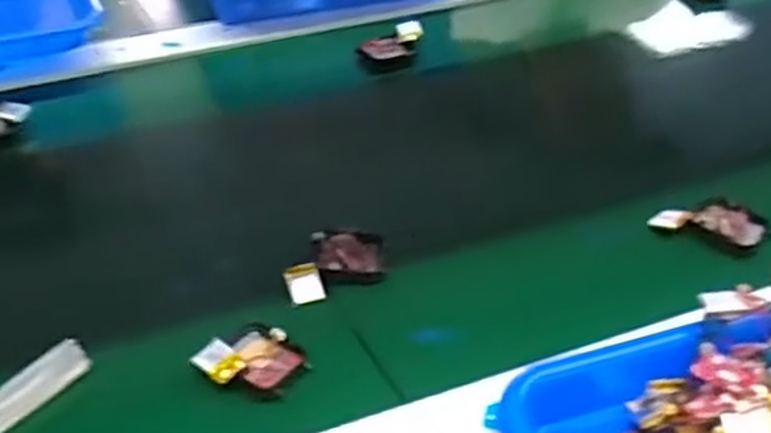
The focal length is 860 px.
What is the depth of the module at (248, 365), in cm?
44.3
